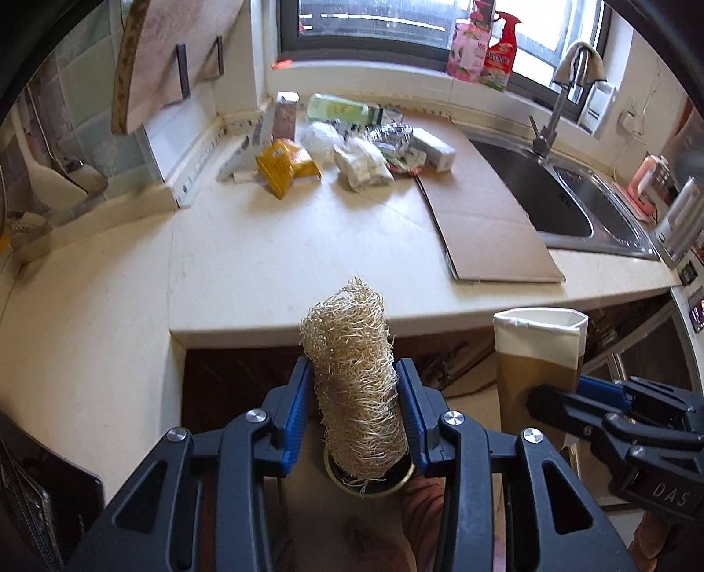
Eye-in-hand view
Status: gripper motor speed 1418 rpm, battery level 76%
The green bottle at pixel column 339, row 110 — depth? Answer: The green bottle at pixel column 339, row 110 sits about 15.8 inches away.
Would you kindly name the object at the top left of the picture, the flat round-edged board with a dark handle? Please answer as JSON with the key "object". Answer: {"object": "wooden board"}
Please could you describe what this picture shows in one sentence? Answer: A pair of black and blue grippers holds a pale, fibrous, tube-shaped object in front of a kitchen counter with assorted packaging, a flat piece of cardboard and a sink under a window.
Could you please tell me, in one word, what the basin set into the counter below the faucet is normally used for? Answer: Washing
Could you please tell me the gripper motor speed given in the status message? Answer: The gripper motor speed is 1418 rpm.
